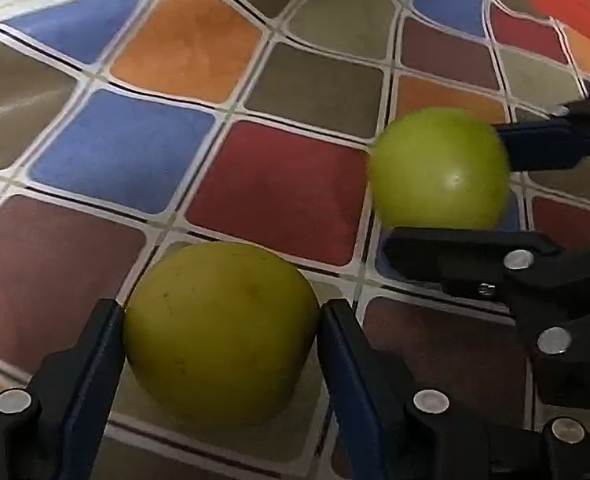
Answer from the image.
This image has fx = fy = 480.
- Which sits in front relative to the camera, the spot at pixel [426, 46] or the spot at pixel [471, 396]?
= spot at pixel [471, 396]
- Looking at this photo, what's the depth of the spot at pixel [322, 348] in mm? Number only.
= 115
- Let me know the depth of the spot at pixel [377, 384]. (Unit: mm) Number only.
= 86
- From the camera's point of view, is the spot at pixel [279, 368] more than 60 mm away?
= yes
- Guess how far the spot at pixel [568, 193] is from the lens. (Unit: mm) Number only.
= 229
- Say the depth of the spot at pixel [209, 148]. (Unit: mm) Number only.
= 211
